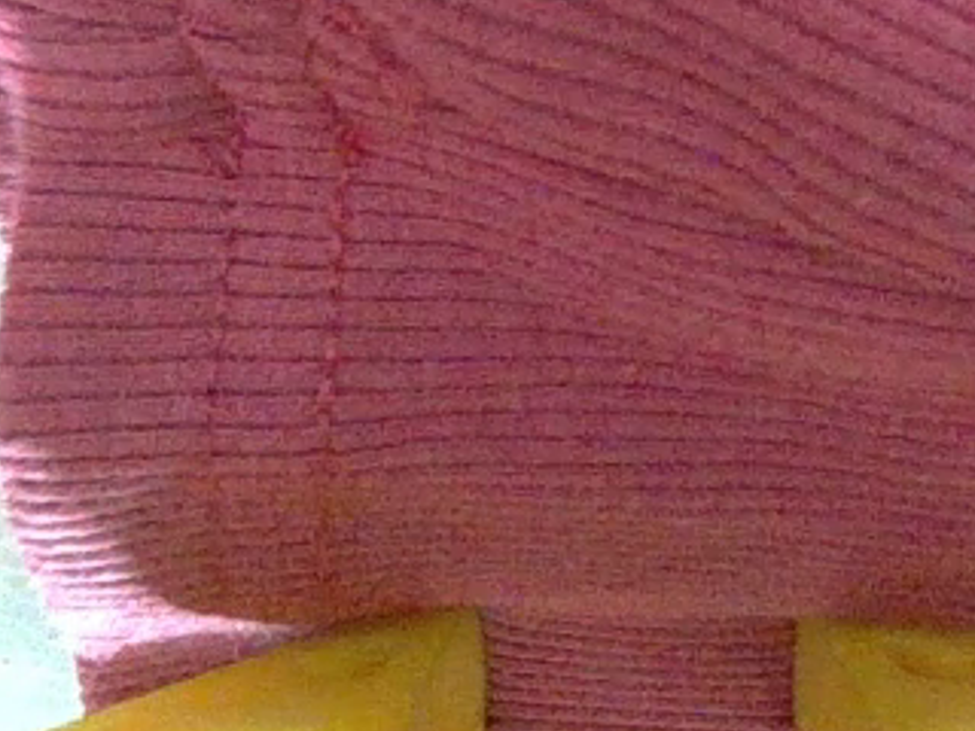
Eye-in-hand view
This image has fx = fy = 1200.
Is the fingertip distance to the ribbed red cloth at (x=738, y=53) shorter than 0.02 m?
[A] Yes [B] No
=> B
